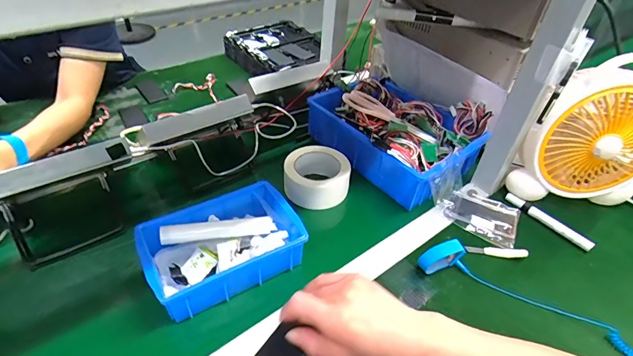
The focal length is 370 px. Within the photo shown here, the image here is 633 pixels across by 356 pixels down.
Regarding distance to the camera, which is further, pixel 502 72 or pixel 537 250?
pixel 502 72

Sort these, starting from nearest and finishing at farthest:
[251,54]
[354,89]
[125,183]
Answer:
[125,183], [354,89], [251,54]

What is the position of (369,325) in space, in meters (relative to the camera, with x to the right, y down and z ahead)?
(0.044, 0.123, 0.310)

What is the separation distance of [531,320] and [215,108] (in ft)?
1.877

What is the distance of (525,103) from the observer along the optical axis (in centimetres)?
58.3

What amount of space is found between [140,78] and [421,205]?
723 millimetres

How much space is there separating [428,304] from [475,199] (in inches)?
9.20

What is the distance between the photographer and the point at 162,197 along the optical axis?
69.9 centimetres

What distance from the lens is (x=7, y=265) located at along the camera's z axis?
517mm

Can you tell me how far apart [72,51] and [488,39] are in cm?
77.7

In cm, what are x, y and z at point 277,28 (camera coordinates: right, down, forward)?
(-11.1, -42.3, 105.8)

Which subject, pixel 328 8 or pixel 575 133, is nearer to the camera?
pixel 575 133

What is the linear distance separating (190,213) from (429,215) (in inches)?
14.58

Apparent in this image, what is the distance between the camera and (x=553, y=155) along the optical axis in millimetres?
608

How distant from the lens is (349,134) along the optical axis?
672 millimetres

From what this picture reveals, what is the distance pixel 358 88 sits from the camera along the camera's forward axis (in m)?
0.764

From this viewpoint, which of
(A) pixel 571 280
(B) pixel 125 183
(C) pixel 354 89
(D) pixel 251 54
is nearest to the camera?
(A) pixel 571 280

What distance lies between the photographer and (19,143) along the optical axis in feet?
1.954

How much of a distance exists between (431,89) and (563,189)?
297mm

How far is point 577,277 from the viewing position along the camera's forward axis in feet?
1.761

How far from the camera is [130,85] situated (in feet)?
2.879

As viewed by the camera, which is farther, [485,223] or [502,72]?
[502,72]

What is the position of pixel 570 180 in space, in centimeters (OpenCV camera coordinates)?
(46.2, 0.4, 67.8)
